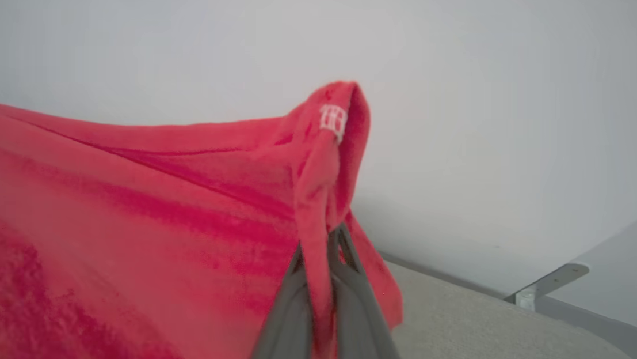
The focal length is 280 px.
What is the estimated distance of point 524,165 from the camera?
353 mm

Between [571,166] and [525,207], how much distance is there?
87 millimetres

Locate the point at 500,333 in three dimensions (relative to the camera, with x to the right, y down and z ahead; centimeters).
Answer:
(22.5, 19.1, 34.9)

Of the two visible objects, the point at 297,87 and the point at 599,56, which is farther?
the point at 297,87

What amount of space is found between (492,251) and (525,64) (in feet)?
1.114

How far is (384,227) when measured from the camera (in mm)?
533

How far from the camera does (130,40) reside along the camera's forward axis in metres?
0.371

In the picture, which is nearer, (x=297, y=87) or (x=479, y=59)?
(x=479, y=59)

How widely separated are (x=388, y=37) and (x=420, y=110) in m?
0.096

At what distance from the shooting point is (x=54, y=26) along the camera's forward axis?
1.264 ft

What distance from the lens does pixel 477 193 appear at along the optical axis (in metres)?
0.412

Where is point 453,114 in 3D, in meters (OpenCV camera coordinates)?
(0.156, -0.074, 0.329)

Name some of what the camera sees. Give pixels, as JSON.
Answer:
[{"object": "small white label", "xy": [333, 118]}]

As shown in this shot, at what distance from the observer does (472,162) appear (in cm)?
37.3

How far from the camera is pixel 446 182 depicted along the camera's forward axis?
411mm

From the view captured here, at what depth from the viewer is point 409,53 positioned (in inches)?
11.43

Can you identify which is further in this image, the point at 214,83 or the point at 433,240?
the point at 433,240

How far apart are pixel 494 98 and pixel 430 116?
0.221 ft
